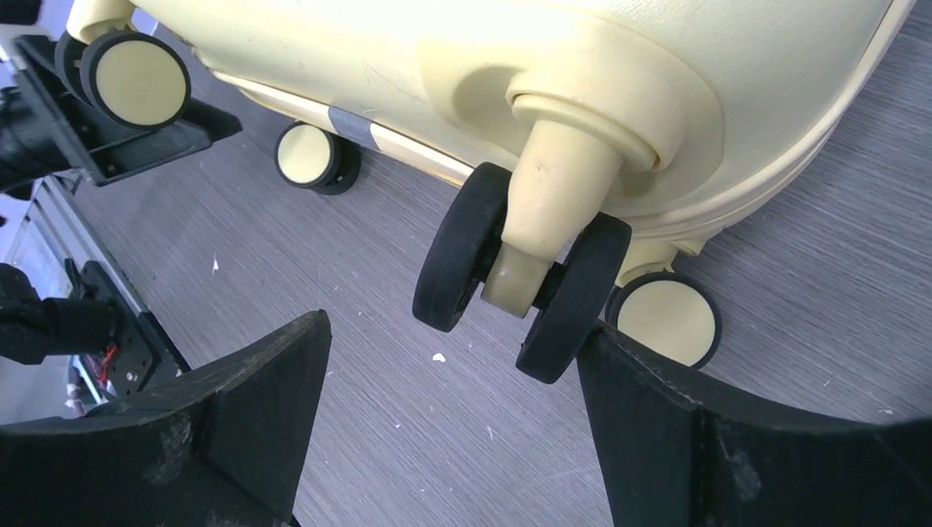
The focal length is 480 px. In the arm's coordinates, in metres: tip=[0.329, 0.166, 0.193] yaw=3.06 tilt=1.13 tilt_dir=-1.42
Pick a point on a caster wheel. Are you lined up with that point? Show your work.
Caster wheel: pixel (134, 71)
Where the gripper would land if lowered vertically: (450, 326)
Error right in the image ~ -0.200 m
Error up in the image ~ 0.149 m
Image right, in the arm's axes = (cos(yaw), sin(yaw)) = (cos(3.06), sin(3.06)) = (-0.997, 0.082)
Image up, in the arm's axes = (-sin(yaw), cos(yaw)) = (-0.082, -0.997)
Move = error right * image right + error up * image up = -0.200 * (-0.997, 0.082) + 0.149 * (-0.082, -0.997) = (0.187, -0.165) m
Goal = tip + move = (0.329, 0.166) + (0.187, -0.165) = (0.516, 0.001) m
Distance to move = sqrt(0.187**2 + (-0.165)**2) = 0.249 m
Lined up (within 0.02 m)? 0.249 >= 0.02, so no
